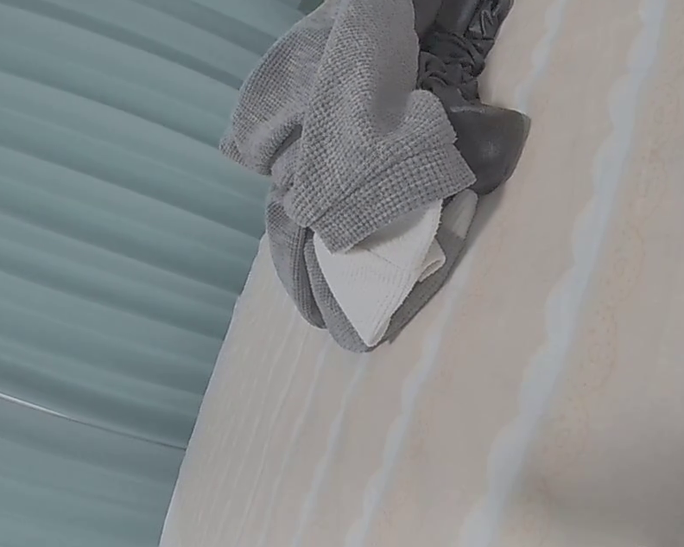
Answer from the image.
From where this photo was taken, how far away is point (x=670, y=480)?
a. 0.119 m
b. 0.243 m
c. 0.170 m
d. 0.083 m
d. 0.083 m
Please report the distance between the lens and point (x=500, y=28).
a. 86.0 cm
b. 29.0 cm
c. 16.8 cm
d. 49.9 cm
b. 29.0 cm
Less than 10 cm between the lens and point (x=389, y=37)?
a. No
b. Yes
a. No
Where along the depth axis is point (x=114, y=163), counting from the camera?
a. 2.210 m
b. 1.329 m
b. 1.329 m
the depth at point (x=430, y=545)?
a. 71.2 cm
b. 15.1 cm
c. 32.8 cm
b. 15.1 cm
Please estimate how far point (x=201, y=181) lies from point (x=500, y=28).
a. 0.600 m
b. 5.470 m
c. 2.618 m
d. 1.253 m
d. 1.253 m
